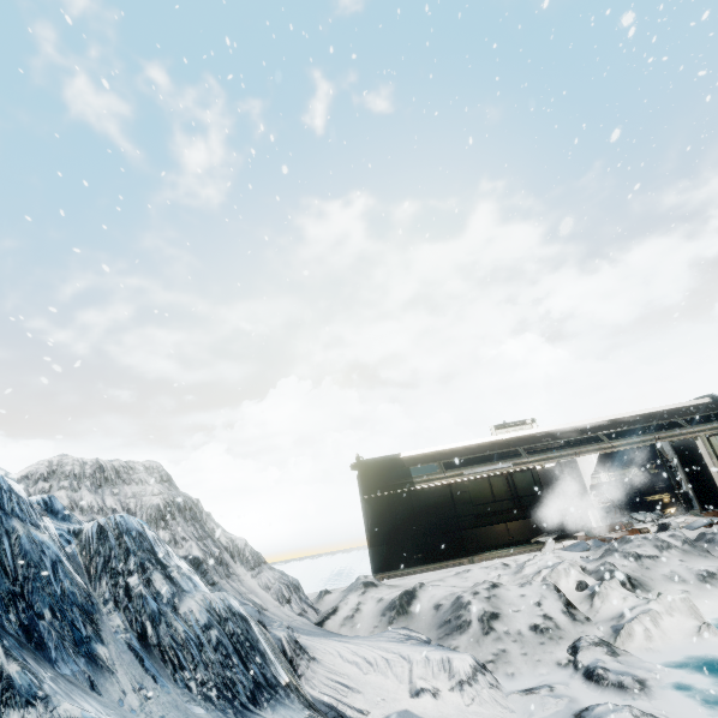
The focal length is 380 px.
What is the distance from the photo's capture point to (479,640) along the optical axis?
26.8 feet

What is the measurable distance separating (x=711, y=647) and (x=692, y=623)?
60 cm

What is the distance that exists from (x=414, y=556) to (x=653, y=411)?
46.9 feet

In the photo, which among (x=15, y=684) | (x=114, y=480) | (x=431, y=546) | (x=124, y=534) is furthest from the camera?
(x=431, y=546)

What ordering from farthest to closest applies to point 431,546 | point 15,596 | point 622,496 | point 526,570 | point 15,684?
point 622,496 > point 431,546 > point 526,570 > point 15,596 > point 15,684

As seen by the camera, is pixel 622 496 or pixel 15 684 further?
pixel 622 496

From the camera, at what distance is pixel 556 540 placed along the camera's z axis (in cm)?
1401

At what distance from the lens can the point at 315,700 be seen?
5.88m

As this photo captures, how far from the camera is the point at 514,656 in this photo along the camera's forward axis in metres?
7.62

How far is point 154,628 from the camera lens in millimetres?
4981

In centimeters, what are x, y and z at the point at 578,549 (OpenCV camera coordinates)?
(744, 649, 1299)

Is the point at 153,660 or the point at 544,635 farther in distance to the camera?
the point at 544,635

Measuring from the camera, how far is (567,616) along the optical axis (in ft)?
27.5

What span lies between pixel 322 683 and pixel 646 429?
2228 cm

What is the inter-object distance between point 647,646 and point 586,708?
284cm

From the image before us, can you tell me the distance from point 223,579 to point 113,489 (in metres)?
3.61

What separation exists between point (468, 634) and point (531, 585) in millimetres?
2314

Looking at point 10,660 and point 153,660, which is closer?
point 10,660

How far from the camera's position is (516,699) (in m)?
6.33

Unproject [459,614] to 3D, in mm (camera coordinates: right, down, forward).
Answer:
(2341, 5958, 8938)

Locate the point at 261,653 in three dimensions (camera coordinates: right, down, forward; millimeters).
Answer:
(-1314, 3999, 5220)

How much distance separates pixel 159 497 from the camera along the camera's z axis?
996 centimetres

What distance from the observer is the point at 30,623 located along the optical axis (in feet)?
14.2
